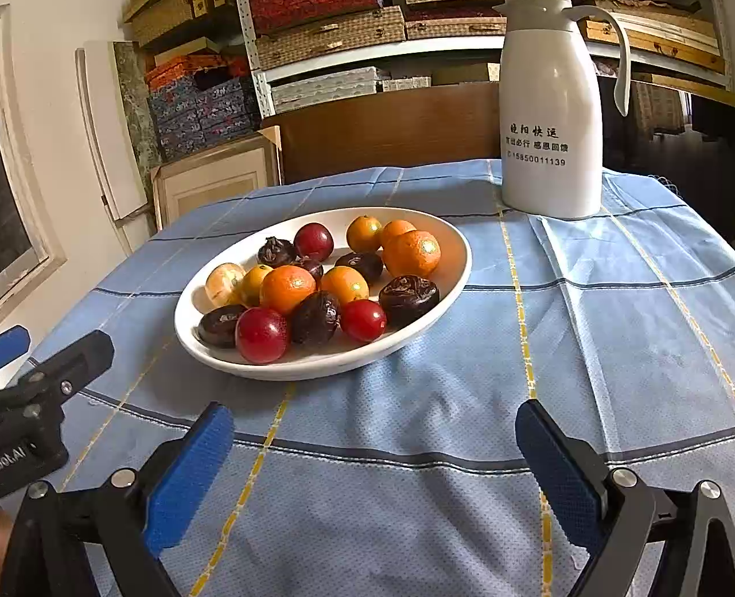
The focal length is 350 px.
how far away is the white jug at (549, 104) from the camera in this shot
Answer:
12 inches
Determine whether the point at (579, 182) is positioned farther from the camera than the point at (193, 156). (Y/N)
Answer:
N
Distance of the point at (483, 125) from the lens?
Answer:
40 inches
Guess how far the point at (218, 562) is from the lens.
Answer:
5 inches
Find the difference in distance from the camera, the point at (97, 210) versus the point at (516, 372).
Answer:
35 inches
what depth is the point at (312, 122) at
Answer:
45 inches
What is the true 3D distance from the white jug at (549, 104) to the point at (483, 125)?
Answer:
32 inches
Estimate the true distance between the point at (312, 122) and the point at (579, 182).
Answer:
40 inches
